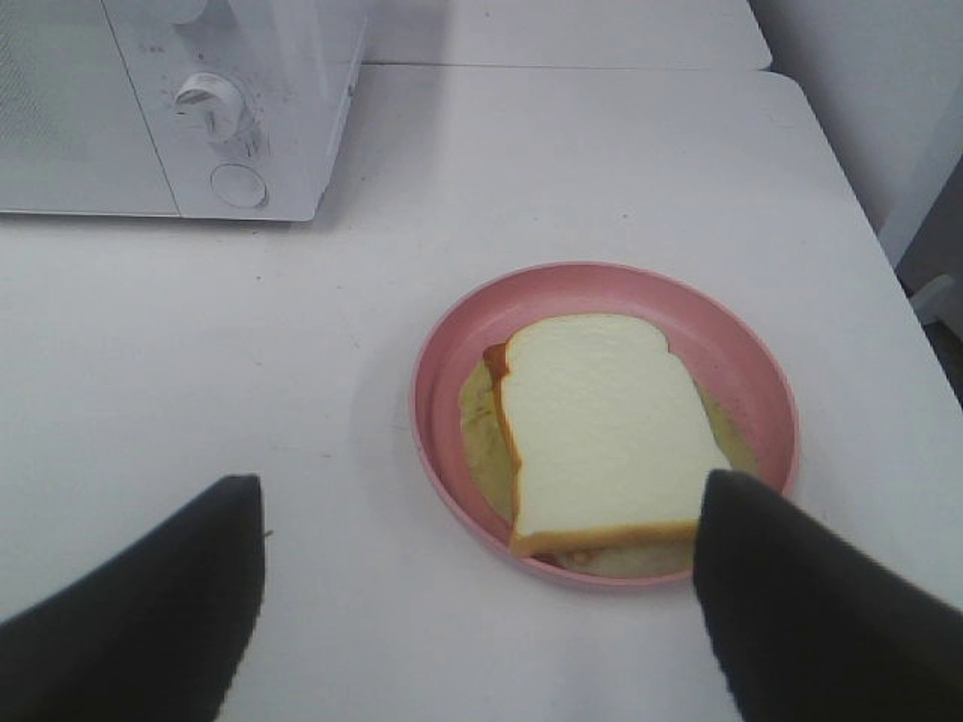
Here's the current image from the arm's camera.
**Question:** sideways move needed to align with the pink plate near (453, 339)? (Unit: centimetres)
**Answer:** Just about 1.0 cm to the left.

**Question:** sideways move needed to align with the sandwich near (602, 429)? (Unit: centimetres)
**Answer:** Just about 6.4 cm to the right.

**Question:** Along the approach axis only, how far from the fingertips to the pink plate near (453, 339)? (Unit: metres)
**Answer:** I'd say 0.313 m.

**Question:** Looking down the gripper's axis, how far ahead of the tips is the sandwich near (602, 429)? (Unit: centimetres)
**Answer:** Something like 22.4 cm.

